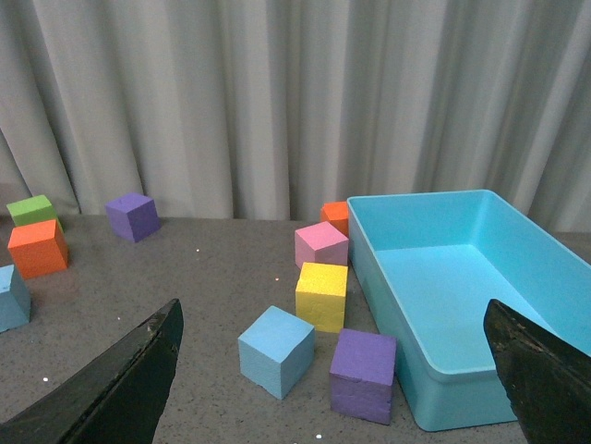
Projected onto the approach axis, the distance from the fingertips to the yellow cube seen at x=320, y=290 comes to 0.26 meters.
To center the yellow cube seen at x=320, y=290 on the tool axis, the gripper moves 0.02 meters right and 0.21 meters down.
